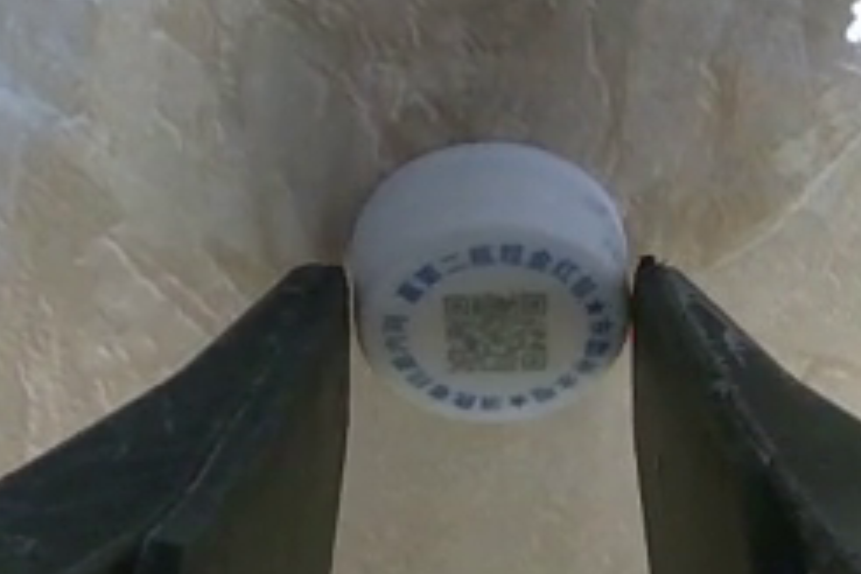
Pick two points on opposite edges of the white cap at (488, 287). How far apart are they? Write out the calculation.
Actual span ≈ 3.0 cm
Endpoints: (488, 145), (488, 418)
Span in the image = 418 - 145 = 273 px
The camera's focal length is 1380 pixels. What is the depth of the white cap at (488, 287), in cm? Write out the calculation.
Depth = focal length × actual span / span in the image = 1380 × 3.0 / 273 = 15.2 cm
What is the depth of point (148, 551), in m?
0.07
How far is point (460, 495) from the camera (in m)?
0.18
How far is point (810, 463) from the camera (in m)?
0.09
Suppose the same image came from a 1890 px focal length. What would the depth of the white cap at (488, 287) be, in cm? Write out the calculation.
Depth = focal length × actual span / span in the image = 1890 × 3.0 / 273 = 20.8 cm
